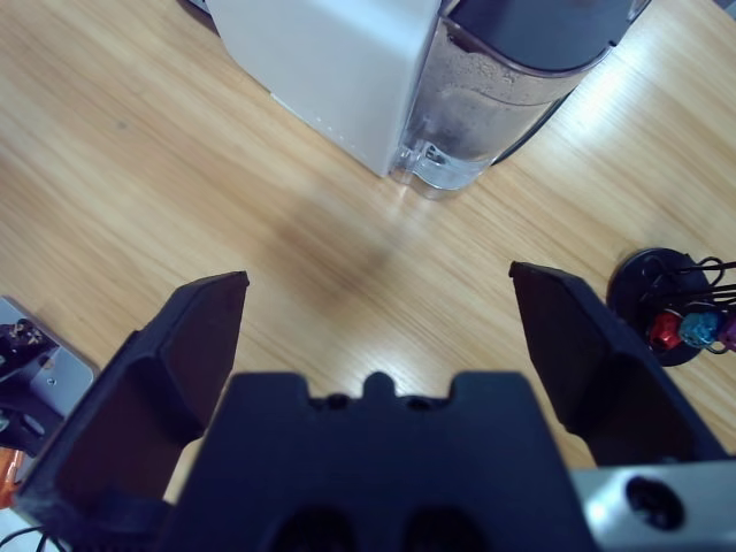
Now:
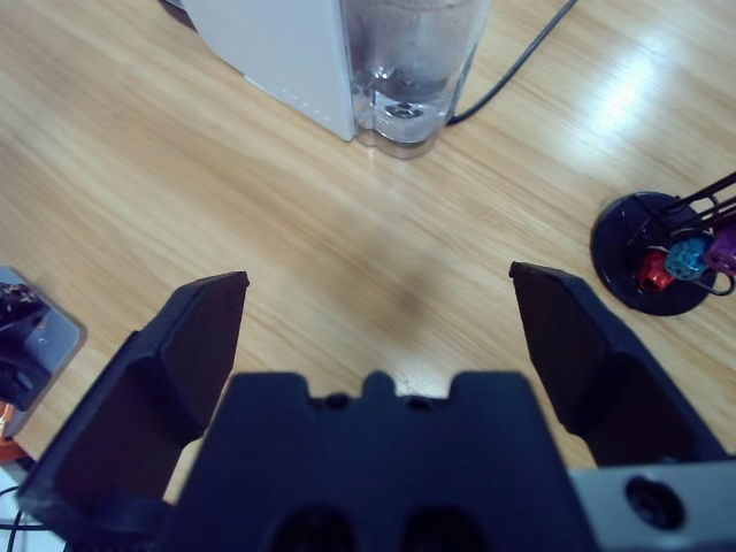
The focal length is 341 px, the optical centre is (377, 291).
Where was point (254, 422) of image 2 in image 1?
on the gripper
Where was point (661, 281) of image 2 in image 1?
[671, 342]
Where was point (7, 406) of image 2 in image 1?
[17, 453]
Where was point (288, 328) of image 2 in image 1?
[317, 371]
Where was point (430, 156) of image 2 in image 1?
[463, 199]
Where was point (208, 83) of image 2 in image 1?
[229, 97]
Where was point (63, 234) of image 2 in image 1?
[67, 260]
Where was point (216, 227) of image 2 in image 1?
[241, 261]
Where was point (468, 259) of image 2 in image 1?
[495, 305]
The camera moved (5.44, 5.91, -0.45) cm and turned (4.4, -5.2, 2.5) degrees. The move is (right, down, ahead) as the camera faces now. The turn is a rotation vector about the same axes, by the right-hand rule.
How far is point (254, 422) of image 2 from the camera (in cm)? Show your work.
Match in image 1: it moves with the camera, so can't triangulate
Estimated depth ~ 5.2 cm
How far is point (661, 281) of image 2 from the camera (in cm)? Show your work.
Match in image 1: (671, 342)
Lens distortion: small
With the camera's turn undone = (671, 342) rotated by (-4.4, 5.2, -2.5) degrees = (737, 360)
Parallax in y = 360 - 281 = 79 px
Pixels from centre = 360 - 291 = 69 px
Depth = (focal length * move down - pixels from centre * move ahead) / parallax = (341 * 5.91 - 69 * (-0.45)) / 79 = (2015.31 - (-31.05)) / 79 = 2046.36 / 79 = 25.9 cm
